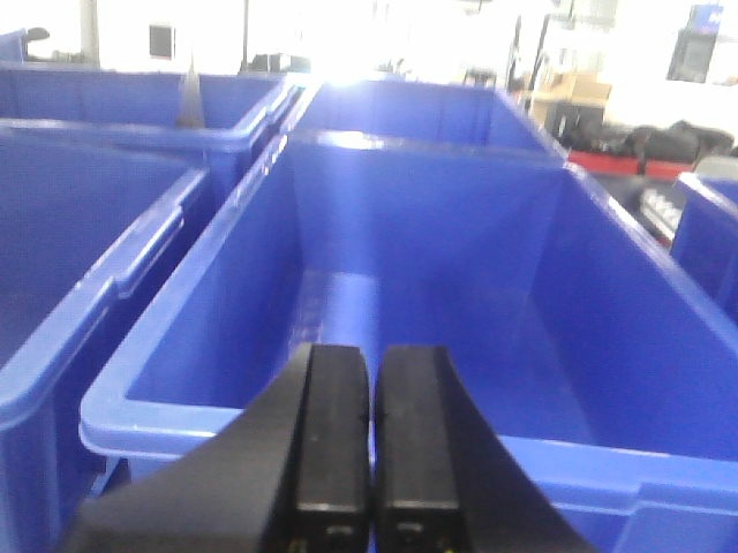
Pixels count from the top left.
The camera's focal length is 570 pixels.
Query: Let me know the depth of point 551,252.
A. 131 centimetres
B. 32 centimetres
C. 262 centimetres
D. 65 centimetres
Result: D. 65 centimetres
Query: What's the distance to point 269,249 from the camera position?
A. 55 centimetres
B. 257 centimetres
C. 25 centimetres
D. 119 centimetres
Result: A. 55 centimetres
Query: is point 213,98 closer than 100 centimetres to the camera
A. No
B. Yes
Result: B. Yes
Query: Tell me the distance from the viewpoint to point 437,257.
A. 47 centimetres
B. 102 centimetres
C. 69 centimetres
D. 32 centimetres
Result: C. 69 centimetres
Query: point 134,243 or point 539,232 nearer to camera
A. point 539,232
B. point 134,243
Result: B. point 134,243
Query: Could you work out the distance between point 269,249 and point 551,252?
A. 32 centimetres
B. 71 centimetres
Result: A. 32 centimetres
